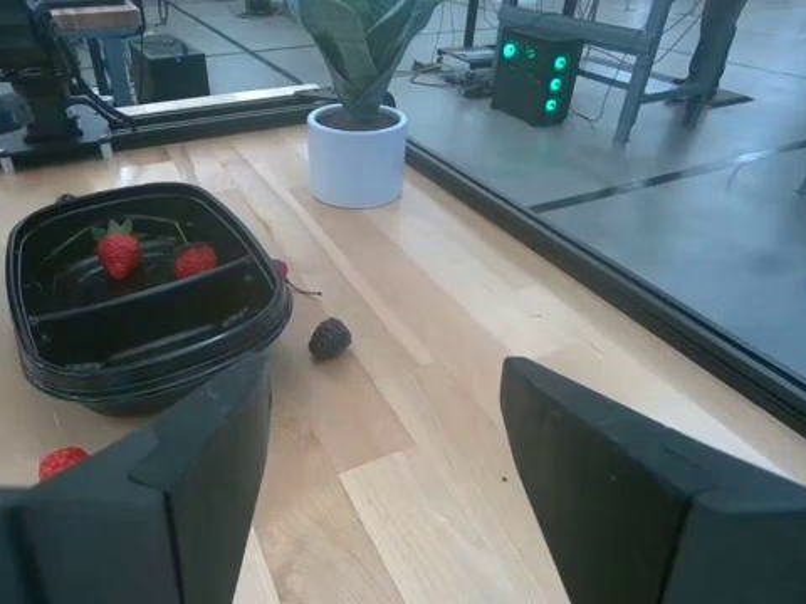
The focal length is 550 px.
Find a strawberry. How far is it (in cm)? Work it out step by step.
Location: (195, 260)
Endpoints: (176, 265), (215, 252)
Size in the image = √((215 − 176)² + (265 − 252)²) = 41 px
True size ≈ 3.1 cm
Depth = focal length × true size / size in the image = 550 × 3.1 / 41 = 41.6 cm
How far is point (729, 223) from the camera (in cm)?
226.8
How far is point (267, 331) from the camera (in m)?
0.305
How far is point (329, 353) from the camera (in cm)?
34.8
